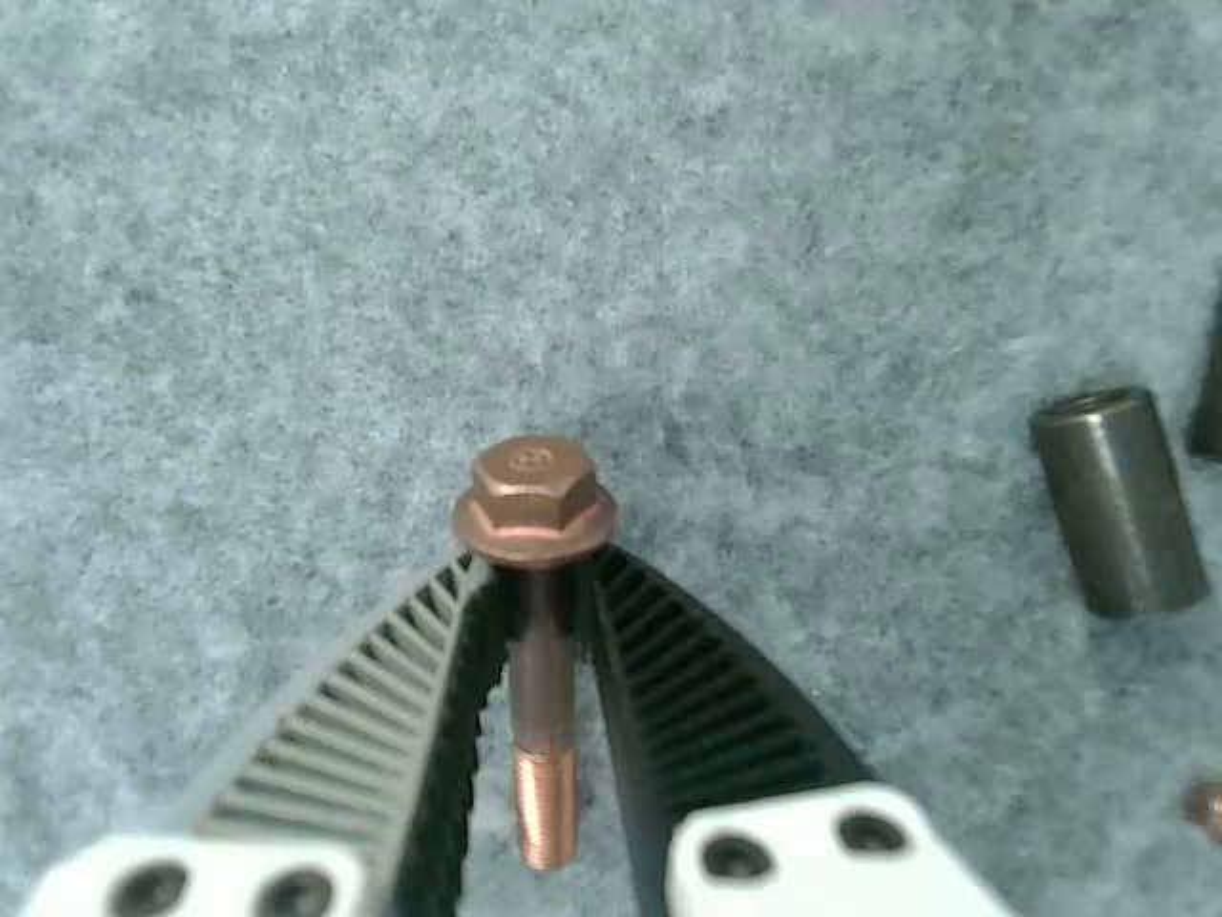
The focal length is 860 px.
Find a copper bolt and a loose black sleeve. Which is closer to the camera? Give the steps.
Copper bolt: at (539, 507), depth ≈ 11.2 cm
Loose black sleeve: at (1119, 501), depth ≈ 13.6 cm
Comparison: 11.2 < 13.6
Closer to the camera: copper bolt
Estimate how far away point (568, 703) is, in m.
0.131
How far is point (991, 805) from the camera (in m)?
0.156
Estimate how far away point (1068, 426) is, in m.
0.138
